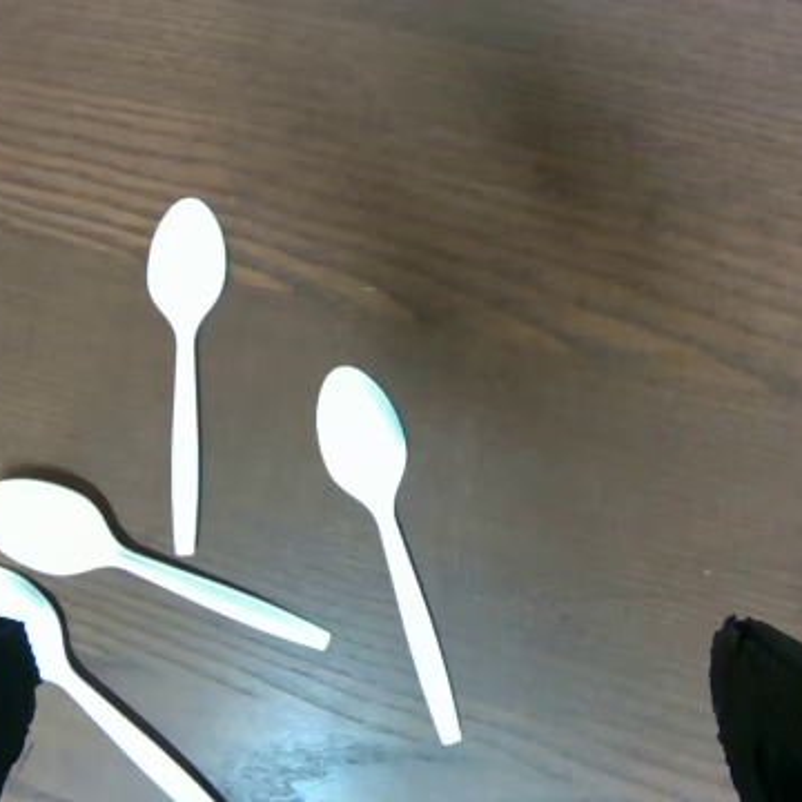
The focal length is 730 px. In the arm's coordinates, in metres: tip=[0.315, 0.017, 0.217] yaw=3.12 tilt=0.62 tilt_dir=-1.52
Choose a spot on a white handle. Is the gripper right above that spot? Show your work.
White handle: pixel (415, 613)
Where the gripper would land: (388, 564)
Offset right in the image ≈ 0.011 m
Offset up in the image ≈ -0.021 m
Image right, in the arm's axes = (cos(yaw), sin(yaw)) = (cos(3.12), sin(3.12)) = (-1.000, 0.022)
Image up, in the arm's axes = (-sin(yaw), cos(yaw)) = (-0.022, -1.000)
Move = offset right × image right + offset up × image up = 0.011 × (-1.000, 0.022) + (-0.021) × (-0.022, -1.000) = (-0.011, 0.021) m
New position = tip + move = (0.315, 0.017) + (-0.011, 0.021) = (0.304, 0.038) m
Distance to move = √((-0.011)² + 0.021²) = 0.024 m
Lined up (within 0.02 m)? 0.024 ≥ 0.02, so no
